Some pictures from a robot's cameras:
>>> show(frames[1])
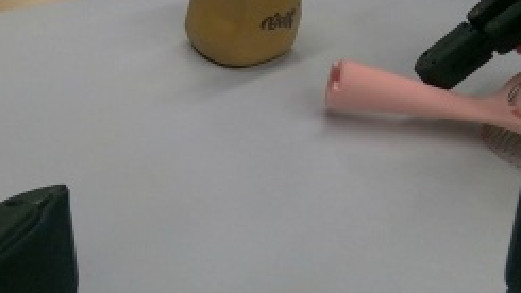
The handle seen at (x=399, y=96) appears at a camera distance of 284 mm.
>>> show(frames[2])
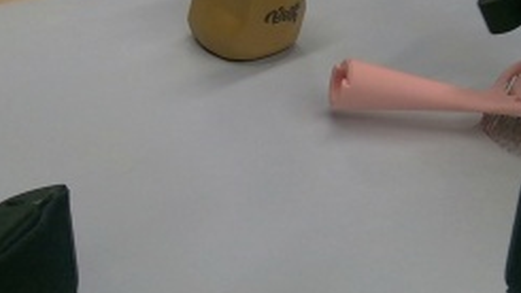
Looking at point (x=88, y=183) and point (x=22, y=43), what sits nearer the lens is point (x=88, y=183).
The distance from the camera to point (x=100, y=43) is 326 mm.
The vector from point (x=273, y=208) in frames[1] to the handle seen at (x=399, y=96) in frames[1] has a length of 116 mm.
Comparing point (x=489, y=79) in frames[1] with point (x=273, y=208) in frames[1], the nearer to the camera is point (x=273, y=208) in frames[1].
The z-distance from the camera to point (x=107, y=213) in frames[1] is 206 mm.
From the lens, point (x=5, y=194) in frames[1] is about 207 mm away.
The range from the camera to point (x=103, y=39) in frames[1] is 342 mm.
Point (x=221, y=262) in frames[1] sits 193 mm from the camera.
